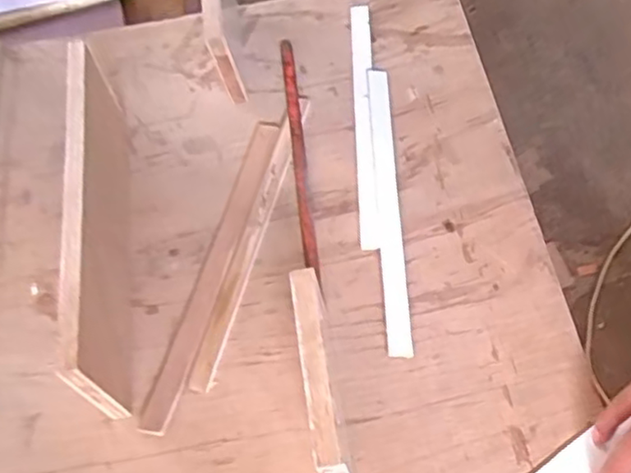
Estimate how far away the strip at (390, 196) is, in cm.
61.2
